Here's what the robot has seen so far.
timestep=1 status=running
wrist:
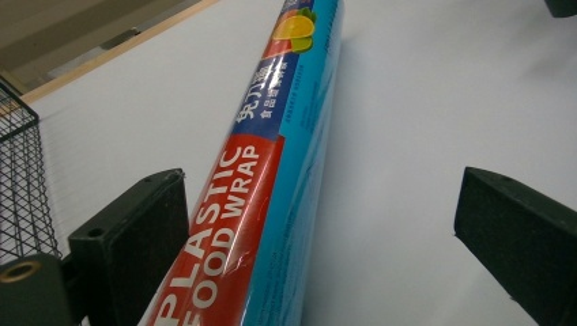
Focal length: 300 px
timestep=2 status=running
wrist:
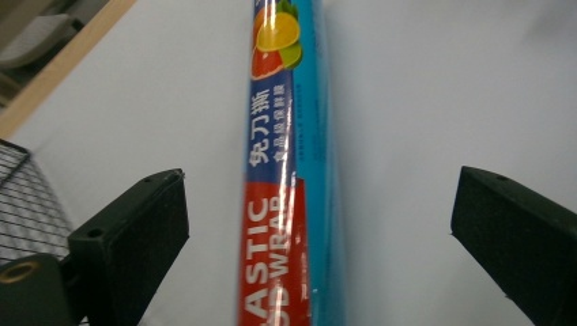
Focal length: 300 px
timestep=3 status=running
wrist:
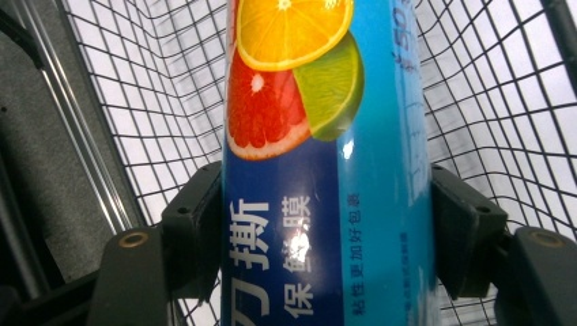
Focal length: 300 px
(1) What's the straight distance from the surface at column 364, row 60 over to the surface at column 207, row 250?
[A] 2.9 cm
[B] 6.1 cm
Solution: B
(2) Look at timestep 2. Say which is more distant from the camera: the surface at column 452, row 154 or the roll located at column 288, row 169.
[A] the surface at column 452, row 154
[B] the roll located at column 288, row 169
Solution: A
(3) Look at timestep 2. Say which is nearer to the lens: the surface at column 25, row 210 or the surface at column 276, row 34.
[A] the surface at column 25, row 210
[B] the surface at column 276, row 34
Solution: B
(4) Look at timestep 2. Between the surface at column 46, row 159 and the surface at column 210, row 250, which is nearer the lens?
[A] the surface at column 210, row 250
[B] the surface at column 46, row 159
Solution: A
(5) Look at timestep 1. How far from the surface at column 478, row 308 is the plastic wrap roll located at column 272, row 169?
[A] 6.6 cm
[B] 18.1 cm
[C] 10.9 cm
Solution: C
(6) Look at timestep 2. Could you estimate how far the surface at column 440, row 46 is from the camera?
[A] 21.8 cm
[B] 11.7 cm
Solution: A
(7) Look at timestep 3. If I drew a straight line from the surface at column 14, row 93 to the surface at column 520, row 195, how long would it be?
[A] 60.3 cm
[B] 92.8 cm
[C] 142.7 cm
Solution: C
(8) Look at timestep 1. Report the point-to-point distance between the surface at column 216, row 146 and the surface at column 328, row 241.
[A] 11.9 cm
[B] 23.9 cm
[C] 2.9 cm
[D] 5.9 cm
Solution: A
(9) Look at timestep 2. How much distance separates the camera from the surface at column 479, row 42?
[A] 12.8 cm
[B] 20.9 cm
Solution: B
